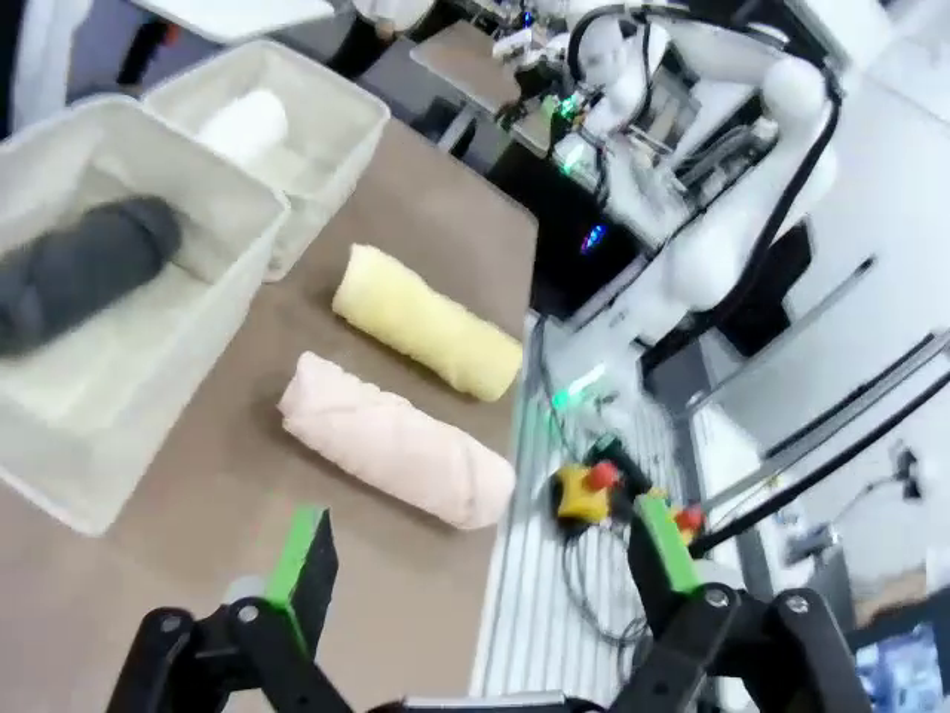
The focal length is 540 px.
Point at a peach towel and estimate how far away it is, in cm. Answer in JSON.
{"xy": [413, 456], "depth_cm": 43.1}
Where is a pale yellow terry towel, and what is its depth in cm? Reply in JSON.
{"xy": [380, 297], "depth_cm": 53.0}
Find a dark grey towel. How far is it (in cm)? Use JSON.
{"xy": [74, 271], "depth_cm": 32.6}
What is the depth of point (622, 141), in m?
2.535
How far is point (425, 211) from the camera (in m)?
0.796
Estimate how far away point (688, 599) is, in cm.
9.5
